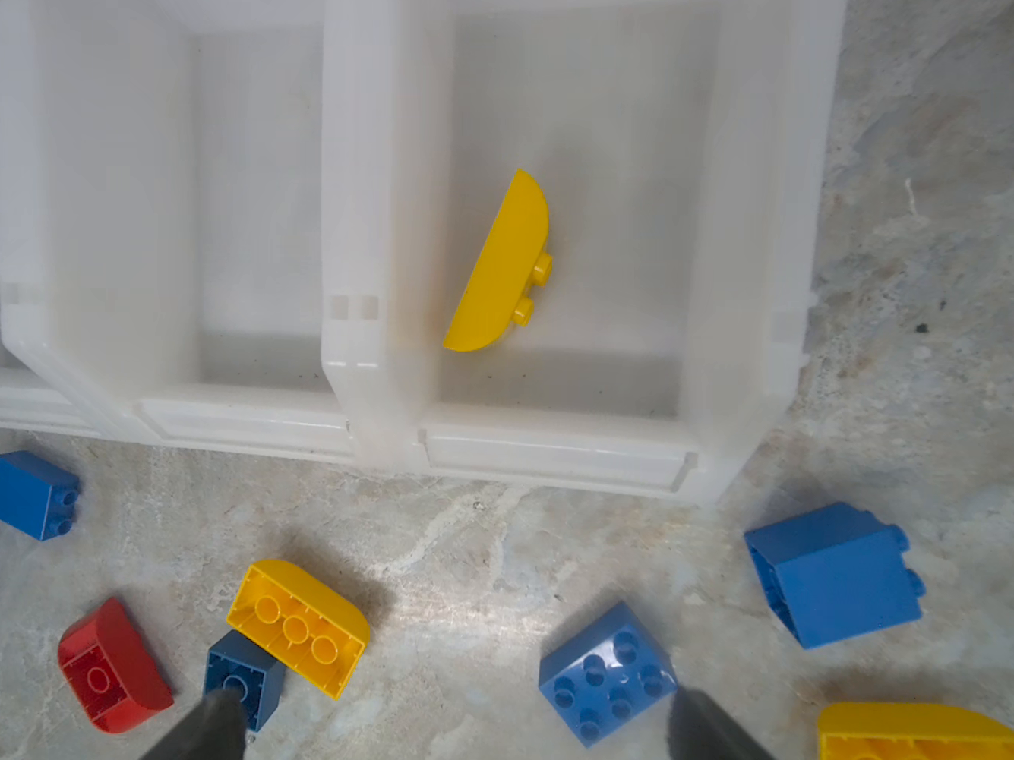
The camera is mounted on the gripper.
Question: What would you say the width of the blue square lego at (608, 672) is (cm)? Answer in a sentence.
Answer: For the blue square lego at (608, 672), the width is 5.0 centimetres.

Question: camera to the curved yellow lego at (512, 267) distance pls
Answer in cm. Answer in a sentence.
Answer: The curved yellow lego at (512, 267) lies at roughly 18.2 centimetres from the camera.

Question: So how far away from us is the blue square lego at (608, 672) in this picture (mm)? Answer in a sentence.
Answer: Measured from the camera, the blue square lego at (608, 672) is 212 millimetres away.

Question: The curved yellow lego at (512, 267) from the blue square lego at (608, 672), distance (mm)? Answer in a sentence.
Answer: The 3D distance between the curved yellow lego at (512, 267) and the blue square lego at (608, 672) comes to 157 millimetres.

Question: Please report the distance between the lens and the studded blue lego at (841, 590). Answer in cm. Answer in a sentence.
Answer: Measured from the camera, the studded blue lego at (841, 590) is 17.8 centimetres away.

